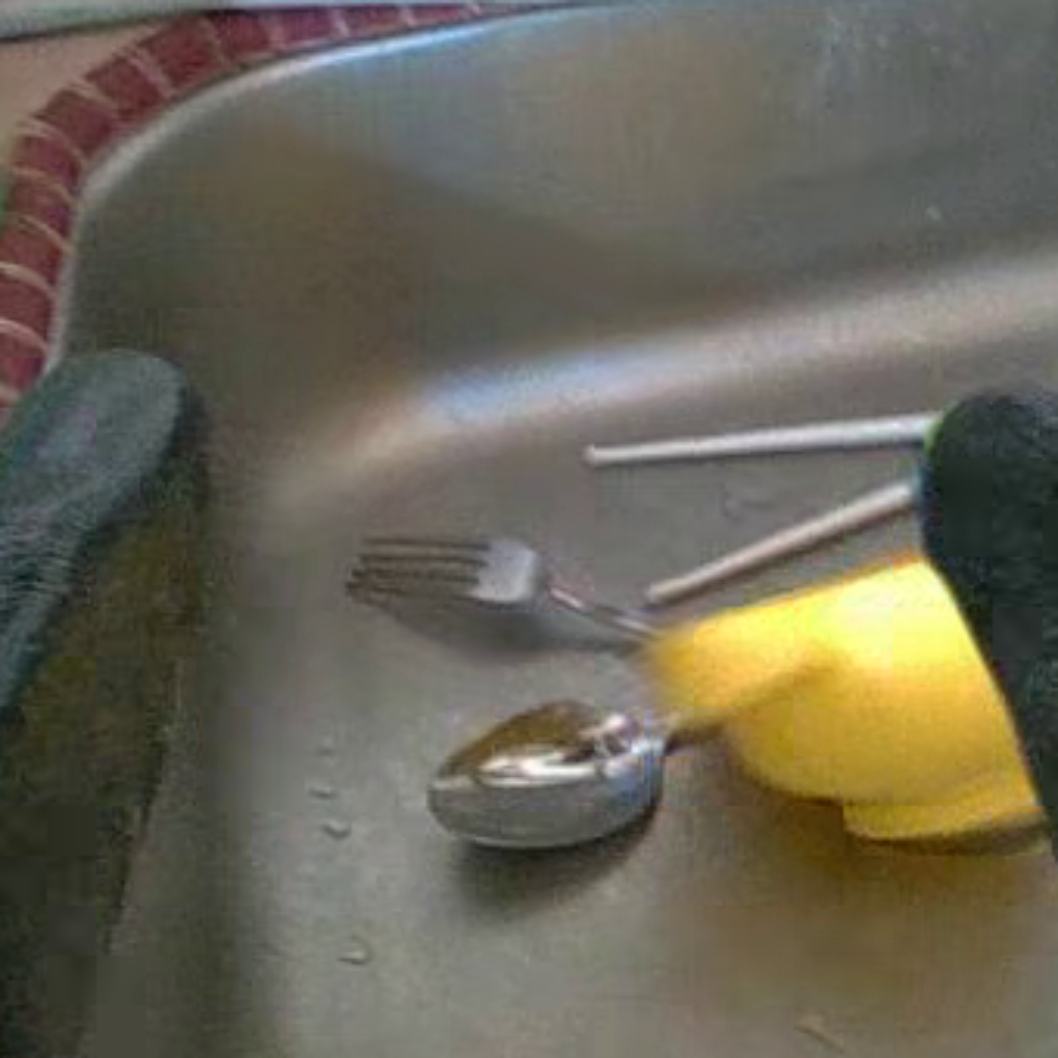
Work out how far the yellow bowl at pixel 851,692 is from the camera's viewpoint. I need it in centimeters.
Around 27.9 centimeters.
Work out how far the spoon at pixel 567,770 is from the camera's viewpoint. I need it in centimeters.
Around 31.6 centimeters.
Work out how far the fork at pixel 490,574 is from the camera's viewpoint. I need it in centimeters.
Around 37.6 centimeters.
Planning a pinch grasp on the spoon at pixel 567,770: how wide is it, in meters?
The spoon at pixel 567,770: about 0.037 meters.
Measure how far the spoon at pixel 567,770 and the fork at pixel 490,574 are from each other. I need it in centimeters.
The distance is about 7.5 centimeters.
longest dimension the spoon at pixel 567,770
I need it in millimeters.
My estimate is 58 millimeters.
